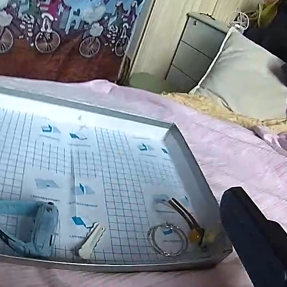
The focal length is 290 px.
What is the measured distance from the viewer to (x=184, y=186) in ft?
1.325

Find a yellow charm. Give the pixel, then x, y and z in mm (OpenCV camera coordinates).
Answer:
(183, 214), at (53, 90, 355)

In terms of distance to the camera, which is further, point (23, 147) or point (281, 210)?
point (281, 210)

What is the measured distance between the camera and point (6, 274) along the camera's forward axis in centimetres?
20.8

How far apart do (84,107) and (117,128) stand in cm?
6.4

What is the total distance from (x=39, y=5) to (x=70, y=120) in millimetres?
624

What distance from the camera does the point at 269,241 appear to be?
8.0 centimetres

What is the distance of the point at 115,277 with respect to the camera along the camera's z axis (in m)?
0.249

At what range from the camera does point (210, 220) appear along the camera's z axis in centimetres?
34.2

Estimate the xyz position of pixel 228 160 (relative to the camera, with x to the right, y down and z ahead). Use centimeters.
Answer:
(14.8, 3.1, 48.3)

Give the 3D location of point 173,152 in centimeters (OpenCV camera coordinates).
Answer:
(4.7, 1.4, 45.1)

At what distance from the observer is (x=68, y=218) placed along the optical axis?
11.22 inches

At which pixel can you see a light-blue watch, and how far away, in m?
(39,226), 0.220 m

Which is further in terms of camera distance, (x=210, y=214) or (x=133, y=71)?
(x=133, y=71)

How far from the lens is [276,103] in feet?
2.730

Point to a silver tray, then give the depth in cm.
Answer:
(43, 262), 21.6 cm

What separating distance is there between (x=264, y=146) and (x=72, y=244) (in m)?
0.407

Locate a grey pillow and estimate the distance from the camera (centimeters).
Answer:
(240, 77), 87.6 centimeters

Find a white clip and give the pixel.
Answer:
(92, 242)

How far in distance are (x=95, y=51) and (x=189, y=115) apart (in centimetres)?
66.9

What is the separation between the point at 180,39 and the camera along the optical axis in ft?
4.266

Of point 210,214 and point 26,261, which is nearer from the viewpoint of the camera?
point 26,261
